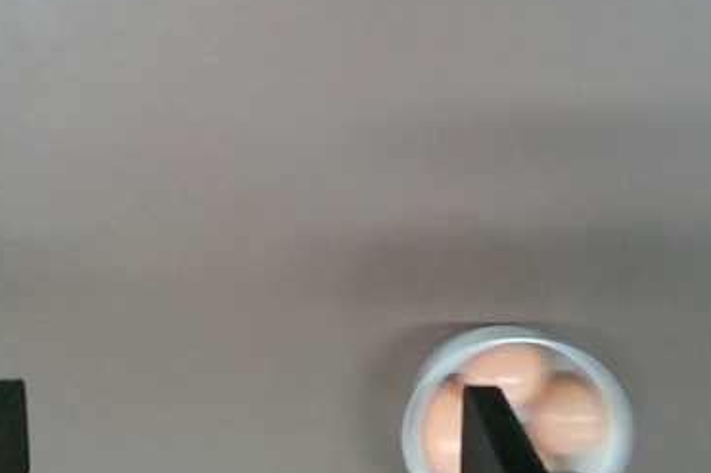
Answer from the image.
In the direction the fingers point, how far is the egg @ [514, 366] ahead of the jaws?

The egg @ [514, 366] is 0.228 m ahead.

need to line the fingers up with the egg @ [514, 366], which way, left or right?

Looks like right.

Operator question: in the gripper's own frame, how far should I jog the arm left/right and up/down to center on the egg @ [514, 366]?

Shift 0.130 m right and 0.096 m down.

